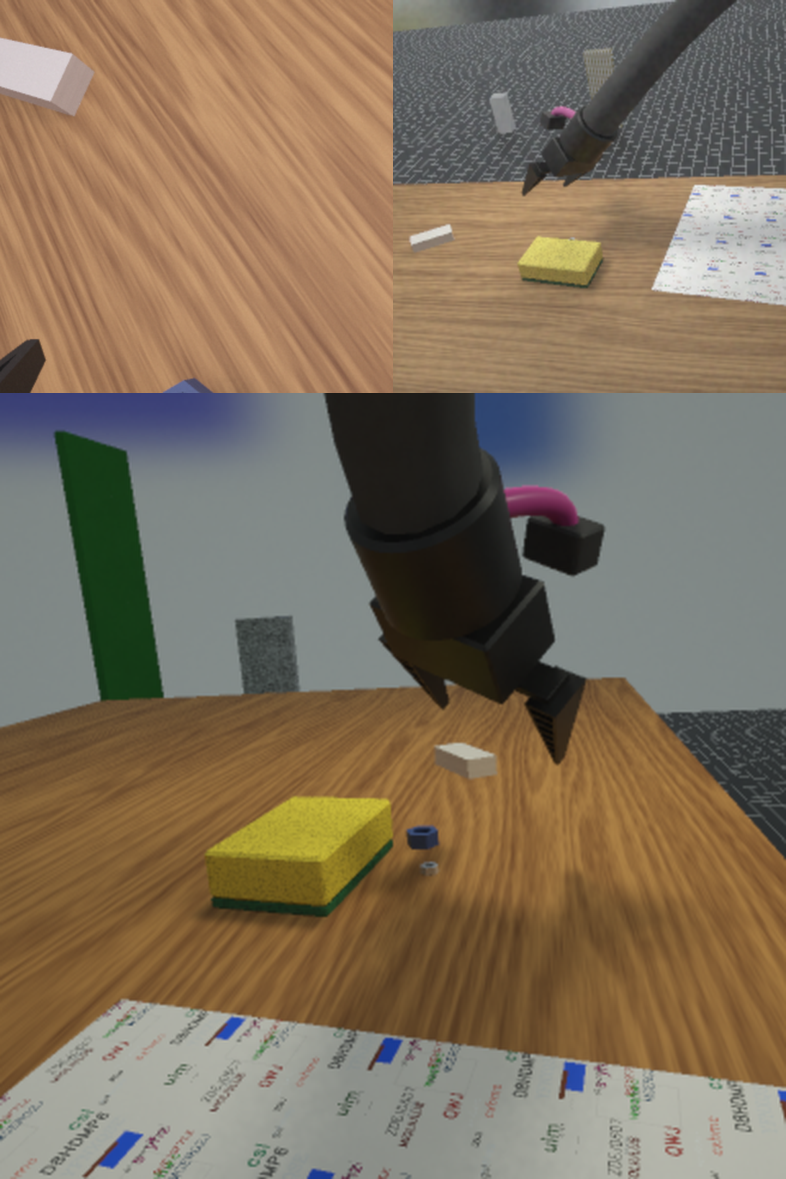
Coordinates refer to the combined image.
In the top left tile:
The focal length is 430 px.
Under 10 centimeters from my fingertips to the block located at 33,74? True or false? False.
